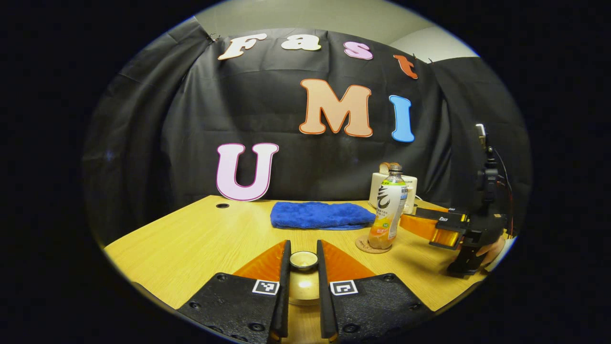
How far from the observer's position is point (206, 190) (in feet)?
2.25

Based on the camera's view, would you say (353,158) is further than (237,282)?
Yes

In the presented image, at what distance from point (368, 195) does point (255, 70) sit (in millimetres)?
1014

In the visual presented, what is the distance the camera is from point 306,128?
66.9cm

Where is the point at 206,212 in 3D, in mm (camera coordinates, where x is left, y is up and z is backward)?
(358, -157, -449)

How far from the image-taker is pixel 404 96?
0.68 metres

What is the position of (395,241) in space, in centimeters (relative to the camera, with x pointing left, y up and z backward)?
(-23.3, -20.1, -31.4)

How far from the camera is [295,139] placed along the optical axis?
28.05 inches

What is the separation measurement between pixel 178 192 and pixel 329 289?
0.85 metres

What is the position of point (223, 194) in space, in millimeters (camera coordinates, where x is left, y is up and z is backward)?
(410, -114, -671)

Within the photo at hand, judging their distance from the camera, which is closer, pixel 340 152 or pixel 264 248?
pixel 264 248

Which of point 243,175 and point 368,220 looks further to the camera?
point 243,175

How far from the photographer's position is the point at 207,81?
2.102 feet

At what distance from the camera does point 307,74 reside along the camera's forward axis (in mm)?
641

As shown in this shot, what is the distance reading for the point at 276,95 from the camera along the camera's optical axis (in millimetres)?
666

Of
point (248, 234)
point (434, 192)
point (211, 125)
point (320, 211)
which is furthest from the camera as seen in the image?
point (434, 192)

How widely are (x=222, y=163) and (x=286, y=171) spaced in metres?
0.34

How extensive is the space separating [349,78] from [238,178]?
0.85 m

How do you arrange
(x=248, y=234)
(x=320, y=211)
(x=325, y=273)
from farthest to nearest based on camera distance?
(x=320, y=211) → (x=248, y=234) → (x=325, y=273)

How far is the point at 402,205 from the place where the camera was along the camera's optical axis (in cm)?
26.4

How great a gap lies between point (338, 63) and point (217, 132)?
81.6 centimetres

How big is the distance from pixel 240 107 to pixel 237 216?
62.4 centimetres

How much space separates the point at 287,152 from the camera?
2.385ft
